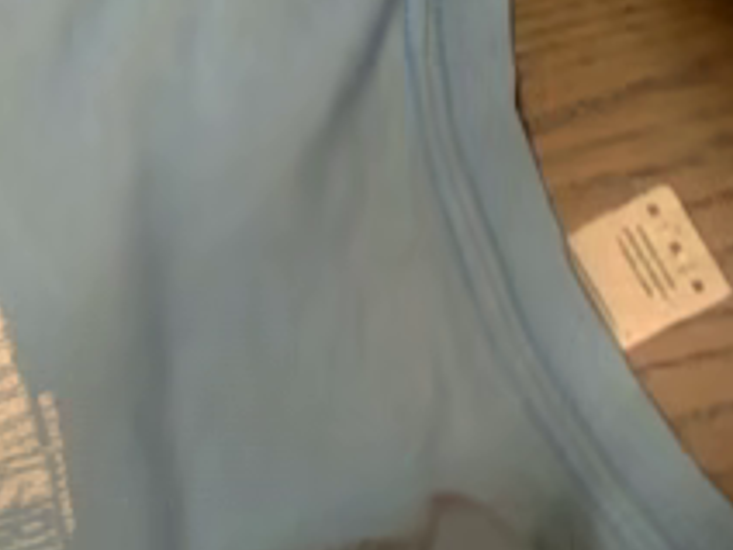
white tag pixel: x=658, y=264
the point at x=599, y=147 → the point at x=261, y=430 length: 9 centimeters
measured depth of the point at x=330, y=420: 24 centimeters
